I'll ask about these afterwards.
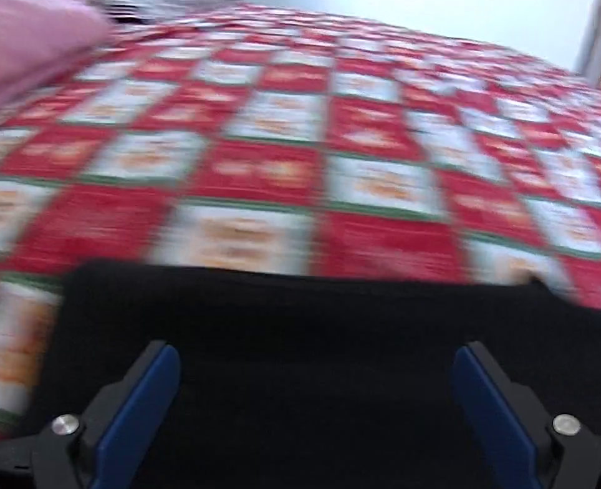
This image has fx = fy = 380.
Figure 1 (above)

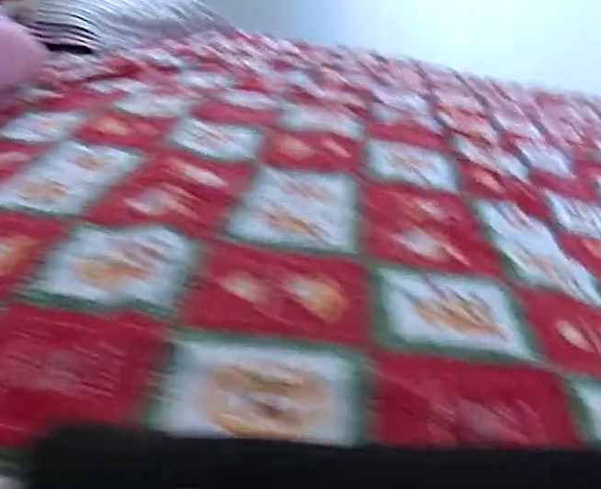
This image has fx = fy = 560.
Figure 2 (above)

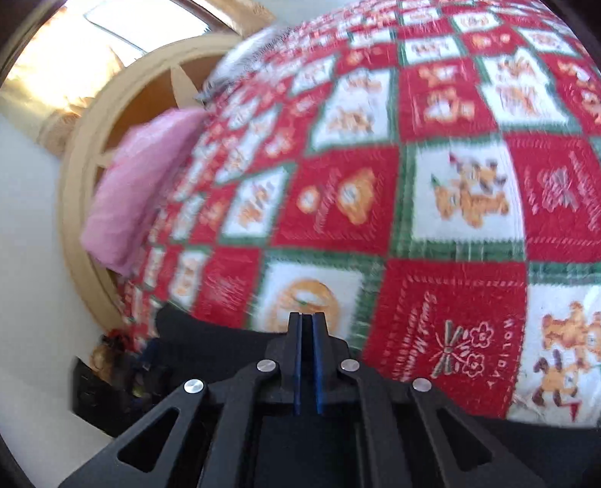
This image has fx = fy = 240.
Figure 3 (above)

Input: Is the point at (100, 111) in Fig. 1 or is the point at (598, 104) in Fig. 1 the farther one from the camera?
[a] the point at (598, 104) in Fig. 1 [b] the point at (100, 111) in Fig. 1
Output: [a] the point at (598, 104) in Fig. 1
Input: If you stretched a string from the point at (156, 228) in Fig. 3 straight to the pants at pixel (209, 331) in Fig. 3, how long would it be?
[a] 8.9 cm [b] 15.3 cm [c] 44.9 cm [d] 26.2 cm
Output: [c] 44.9 cm
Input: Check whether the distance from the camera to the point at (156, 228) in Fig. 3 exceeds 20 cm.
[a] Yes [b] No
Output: [a] Yes
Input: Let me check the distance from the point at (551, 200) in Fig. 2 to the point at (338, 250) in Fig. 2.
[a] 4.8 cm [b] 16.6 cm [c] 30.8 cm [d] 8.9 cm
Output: [c] 30.8 cm
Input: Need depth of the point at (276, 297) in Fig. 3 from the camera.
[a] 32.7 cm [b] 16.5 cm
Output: [b] 16.5 cm
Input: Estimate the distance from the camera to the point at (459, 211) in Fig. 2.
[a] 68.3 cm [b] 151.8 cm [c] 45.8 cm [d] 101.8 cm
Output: [c] 45.8 cm
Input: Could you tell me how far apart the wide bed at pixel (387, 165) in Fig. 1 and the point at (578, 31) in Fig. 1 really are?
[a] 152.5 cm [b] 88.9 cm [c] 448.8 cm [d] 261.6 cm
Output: [d] 261.6 cm
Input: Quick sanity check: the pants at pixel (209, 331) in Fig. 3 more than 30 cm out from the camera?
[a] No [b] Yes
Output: [a] No
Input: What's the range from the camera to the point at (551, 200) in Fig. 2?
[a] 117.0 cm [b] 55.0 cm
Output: [b] 55.0 cm
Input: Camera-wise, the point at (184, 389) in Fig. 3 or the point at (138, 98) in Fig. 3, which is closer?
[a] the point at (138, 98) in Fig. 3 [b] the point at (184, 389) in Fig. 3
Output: [b] the point at (184, 389) in Fig. 3
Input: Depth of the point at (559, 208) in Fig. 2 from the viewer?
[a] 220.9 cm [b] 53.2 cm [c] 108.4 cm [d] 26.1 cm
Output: [b] 53.2 cm
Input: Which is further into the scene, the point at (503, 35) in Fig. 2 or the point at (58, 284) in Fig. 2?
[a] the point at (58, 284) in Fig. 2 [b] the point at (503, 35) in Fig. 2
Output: [b] the point at (503, 35) in Fig. 2
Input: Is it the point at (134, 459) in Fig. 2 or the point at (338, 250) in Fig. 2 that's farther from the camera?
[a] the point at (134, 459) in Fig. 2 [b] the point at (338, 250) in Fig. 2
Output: [b] the point at (338, 250) in Fig. 2
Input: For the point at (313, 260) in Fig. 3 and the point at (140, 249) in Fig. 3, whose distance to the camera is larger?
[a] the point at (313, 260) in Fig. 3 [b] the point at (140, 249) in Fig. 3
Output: [b] the point at (140, 249) in Fig. 3
